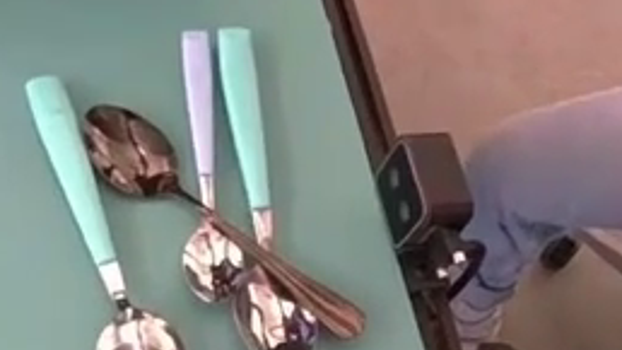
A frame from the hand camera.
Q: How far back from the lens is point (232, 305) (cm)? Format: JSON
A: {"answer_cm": 36.6}
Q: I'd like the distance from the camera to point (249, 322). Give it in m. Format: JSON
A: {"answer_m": 0.356}
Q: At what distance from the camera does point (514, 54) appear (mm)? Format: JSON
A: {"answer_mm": 1551}
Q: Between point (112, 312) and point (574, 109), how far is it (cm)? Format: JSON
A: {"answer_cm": 63.0}
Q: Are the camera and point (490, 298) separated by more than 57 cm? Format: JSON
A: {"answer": true}
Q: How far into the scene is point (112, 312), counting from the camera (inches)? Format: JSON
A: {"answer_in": 14.1}
